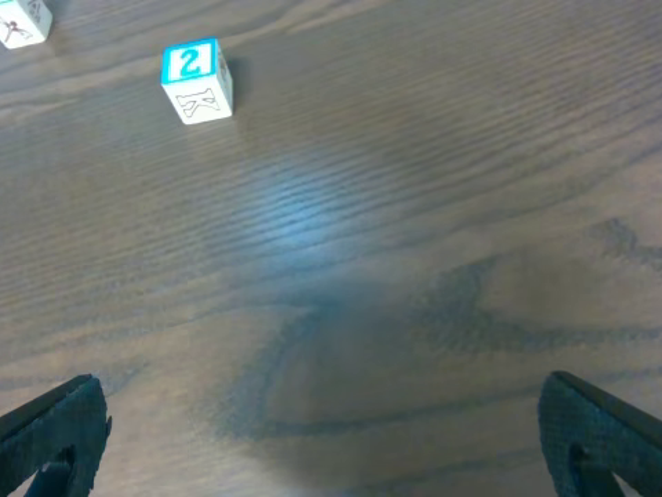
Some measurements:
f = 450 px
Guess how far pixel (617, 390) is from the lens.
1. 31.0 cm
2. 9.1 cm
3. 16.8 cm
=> 3. 16.8 cm
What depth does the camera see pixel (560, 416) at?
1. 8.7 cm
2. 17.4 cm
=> 1. 8.7 cm
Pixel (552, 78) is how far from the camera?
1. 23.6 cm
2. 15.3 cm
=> 1. 23.6 cm
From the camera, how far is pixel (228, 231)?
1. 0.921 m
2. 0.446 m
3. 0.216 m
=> 3. 0.216 m
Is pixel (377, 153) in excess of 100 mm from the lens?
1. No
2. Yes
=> 2. Yes
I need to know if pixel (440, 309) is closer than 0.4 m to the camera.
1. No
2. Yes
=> 2. Yes
